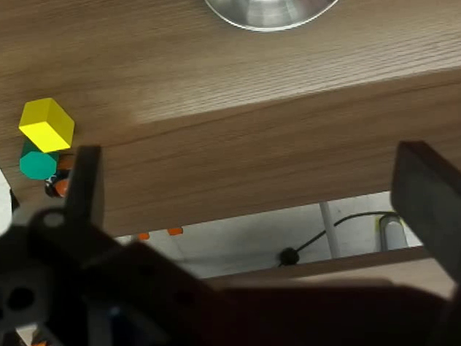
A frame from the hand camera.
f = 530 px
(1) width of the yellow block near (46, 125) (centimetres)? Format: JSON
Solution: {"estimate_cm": 4.3}
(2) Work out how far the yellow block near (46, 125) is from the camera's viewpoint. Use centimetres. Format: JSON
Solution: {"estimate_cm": 51.0}
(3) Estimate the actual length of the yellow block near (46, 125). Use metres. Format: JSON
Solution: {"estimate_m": 0.062}
